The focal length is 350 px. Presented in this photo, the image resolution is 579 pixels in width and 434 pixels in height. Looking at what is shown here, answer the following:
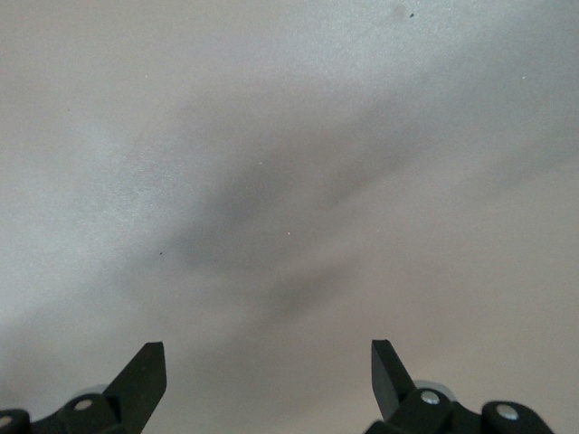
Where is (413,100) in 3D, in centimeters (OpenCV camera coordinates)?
(7.5, -7.2, 21.4)

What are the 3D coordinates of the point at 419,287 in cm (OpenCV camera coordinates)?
(9.7, 5.2, 26.5)

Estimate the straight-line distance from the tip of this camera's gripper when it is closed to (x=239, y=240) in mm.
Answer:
111

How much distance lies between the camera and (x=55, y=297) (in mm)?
290

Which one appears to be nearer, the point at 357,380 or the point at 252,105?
the point at 252,105

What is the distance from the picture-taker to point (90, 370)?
1.046ft

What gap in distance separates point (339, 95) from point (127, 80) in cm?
13.6

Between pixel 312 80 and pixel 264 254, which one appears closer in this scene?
pixel 312 80

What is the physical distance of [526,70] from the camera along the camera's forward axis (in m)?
0.203

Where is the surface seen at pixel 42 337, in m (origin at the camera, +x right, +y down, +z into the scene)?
(-0.219, 0.105, 0.305)

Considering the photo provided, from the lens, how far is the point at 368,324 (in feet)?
0.917

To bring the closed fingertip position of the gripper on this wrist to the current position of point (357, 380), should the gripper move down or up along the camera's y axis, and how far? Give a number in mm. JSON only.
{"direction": "down", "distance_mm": 80}

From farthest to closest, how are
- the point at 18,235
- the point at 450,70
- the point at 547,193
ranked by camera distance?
the point at 18,235 → the point at 547,193 → the point at 450,70

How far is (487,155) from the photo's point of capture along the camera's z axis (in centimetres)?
22.4

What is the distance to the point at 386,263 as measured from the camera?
0.259 meters

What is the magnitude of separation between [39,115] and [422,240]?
279mm

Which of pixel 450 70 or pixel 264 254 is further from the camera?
pixel 264 254

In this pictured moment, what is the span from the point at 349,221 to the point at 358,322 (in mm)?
88

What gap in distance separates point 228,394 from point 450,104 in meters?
0.299

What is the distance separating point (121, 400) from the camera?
0.371ft

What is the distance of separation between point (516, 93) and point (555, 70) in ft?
0.072

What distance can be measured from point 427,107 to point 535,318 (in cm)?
18.7

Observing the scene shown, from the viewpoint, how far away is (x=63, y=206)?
10.26 inches

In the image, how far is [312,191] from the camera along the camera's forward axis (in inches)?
9.54

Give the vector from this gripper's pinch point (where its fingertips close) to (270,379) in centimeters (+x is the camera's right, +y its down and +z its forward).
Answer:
(-0.8, 8.3, 14.5)

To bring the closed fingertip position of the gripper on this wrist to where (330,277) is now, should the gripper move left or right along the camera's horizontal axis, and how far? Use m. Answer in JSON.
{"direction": "right", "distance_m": 0.040}

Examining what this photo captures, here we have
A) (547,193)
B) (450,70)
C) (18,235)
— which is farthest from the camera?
(18,235)
